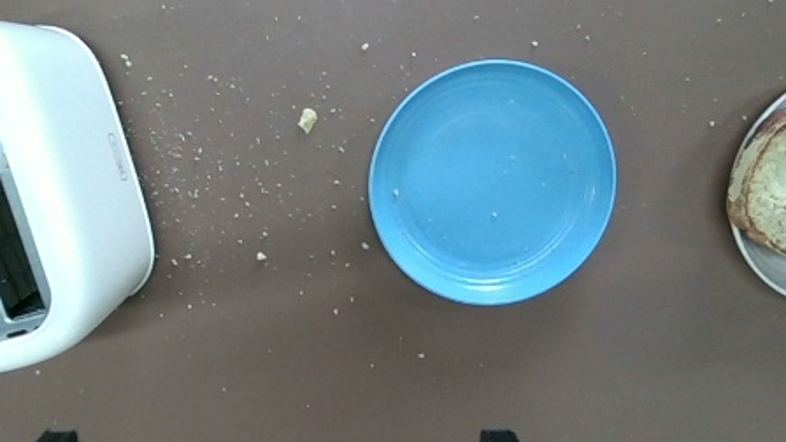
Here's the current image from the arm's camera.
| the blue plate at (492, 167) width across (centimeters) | 19.7 |
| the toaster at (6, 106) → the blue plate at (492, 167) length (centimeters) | 36.3 |
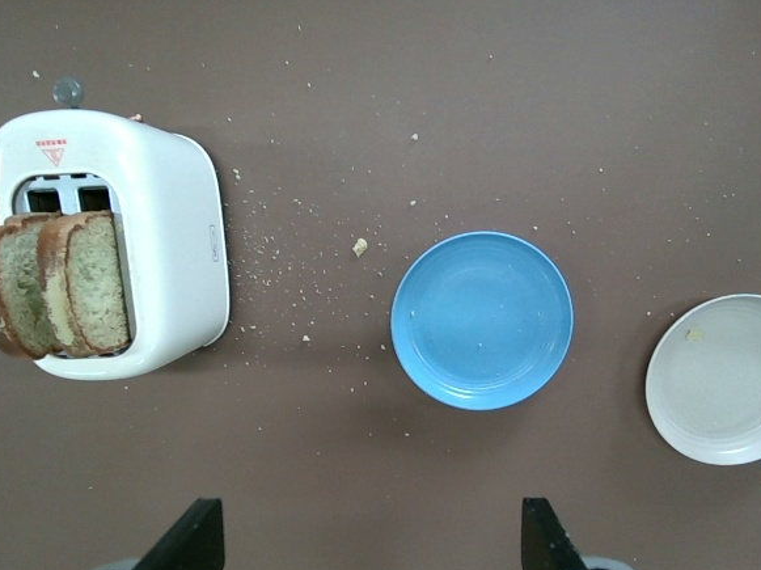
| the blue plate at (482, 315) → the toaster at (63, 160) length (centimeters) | 41.3 |
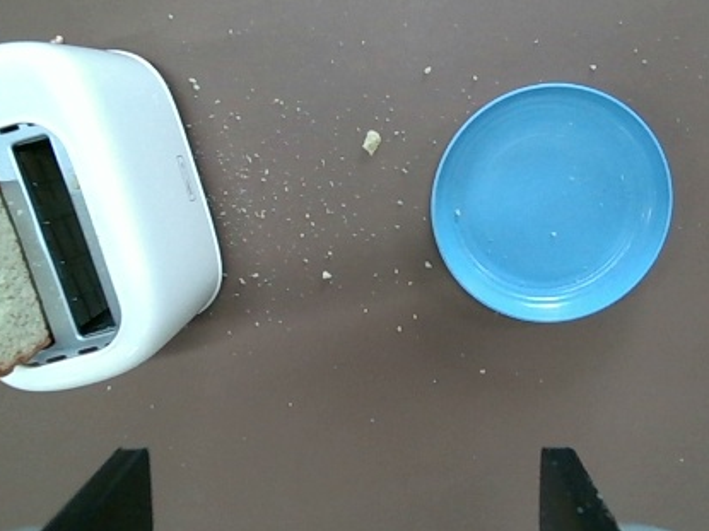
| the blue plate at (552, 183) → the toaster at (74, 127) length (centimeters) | 36.4 |
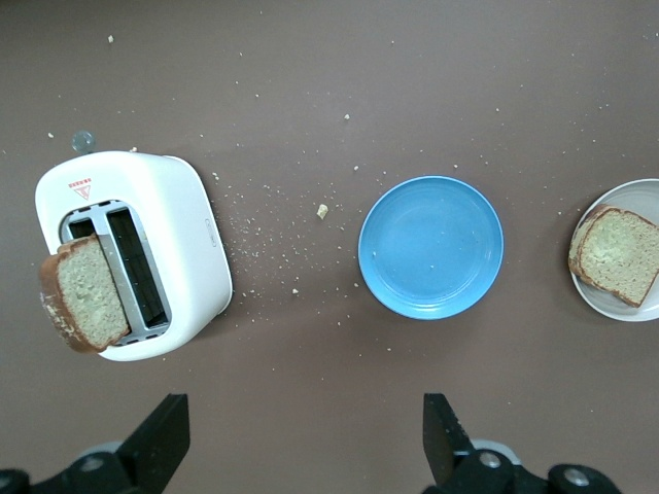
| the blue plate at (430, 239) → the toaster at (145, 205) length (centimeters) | 36.2 |
